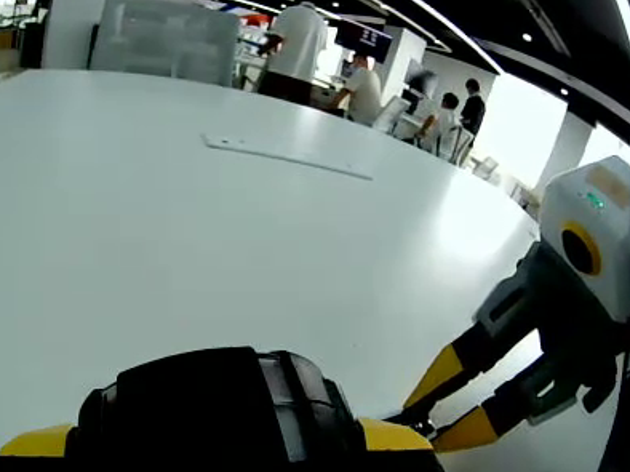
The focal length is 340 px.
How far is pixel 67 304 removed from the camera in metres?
0.147

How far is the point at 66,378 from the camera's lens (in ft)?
0.377

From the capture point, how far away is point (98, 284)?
6.67 inches

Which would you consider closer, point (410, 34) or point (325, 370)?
point (325, 370)

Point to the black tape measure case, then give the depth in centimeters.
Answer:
(216, 450), 5.7 centimeters

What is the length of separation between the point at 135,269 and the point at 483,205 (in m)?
0.956

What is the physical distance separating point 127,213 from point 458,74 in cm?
705.4

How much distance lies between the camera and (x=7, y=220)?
0.170 m

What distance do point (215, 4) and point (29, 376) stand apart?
22.842ft

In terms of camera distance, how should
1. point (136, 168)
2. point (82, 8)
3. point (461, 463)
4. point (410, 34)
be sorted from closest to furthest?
1. point (461, 463)
2. point (136, 168)
3. point (82, 8)
4. point (410, 34)

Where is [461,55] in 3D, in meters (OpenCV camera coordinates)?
(3.150, -3.572, 5.697)

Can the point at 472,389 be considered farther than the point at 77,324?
Yes

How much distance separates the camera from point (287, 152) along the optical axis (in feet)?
1.692

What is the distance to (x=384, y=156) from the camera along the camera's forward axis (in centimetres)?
82.7

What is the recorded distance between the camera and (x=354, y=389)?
0.188 metres

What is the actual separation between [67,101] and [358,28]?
360.6 cm

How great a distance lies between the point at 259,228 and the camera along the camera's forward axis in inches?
11.59

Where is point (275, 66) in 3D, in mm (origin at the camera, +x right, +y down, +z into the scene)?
(-261, -1441, 2620)
